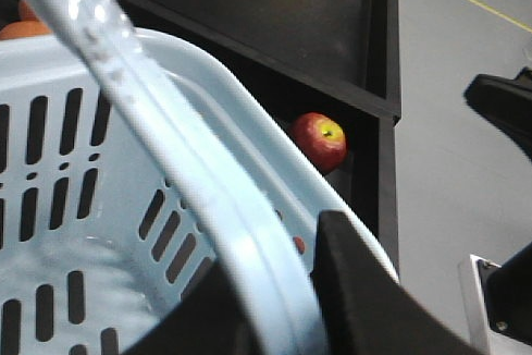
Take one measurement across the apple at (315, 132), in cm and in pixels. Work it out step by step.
Actual size ≈ 7.1 cm
Edge pixels: (300, 115), (341, 162)
Size in the image = sqrt((341 - 300)^2 + (162 - 115)^2) = 62 px
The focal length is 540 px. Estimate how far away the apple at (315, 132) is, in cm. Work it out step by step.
Distance from the camera = focal length * actual size / size in the image = 540 * 7.1 / 62 = 61.8 cm
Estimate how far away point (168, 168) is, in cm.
8.8
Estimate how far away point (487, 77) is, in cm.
38.0
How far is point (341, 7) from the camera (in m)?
1.025
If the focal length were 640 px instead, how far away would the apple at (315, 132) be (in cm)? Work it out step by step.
Distance from the camera = focal length * actual size / size in the image = 640 * 7.1 / 62 = 73.3 cm
